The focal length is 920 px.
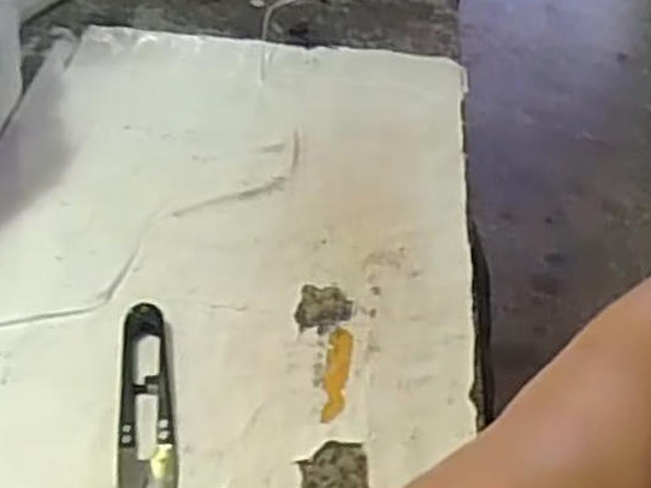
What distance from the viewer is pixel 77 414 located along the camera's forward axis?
0.372m

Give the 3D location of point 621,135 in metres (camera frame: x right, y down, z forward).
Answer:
(0.593, -0.221, 1.858)

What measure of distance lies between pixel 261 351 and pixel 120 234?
101 millimetres

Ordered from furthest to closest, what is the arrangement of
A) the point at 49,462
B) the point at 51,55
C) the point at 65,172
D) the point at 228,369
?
1. the point at 51,55
2. the point at 65,172
3. the point at 228,369
4. the point at 49,462

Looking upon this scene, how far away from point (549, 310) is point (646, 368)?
1.218 m

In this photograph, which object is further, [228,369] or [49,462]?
[228,369]

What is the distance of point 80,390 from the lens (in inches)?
14.94

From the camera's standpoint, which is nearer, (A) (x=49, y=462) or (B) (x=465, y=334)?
(A) (x=49, y=462)

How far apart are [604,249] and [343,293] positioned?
4.008 feet

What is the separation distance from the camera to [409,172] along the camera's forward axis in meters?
0.505

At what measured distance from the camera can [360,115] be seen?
533 mm

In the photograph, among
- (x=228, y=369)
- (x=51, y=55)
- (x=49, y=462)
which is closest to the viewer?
(x=49, y=462)

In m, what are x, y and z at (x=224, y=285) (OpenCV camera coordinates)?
(-0.047, 0.019, 0.429)

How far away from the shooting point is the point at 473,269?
452 millimetres

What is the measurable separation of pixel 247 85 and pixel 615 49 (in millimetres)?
1718

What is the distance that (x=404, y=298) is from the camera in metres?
0.432

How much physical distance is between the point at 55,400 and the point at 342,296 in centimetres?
13.6

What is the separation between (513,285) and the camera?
58.26 inches

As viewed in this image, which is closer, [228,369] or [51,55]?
[228,369]

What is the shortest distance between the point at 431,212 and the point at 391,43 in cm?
15.7

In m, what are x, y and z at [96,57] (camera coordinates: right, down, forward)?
(-0.141, -0.115, 0.551)

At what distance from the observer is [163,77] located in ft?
1.781

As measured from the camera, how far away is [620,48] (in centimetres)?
208.2
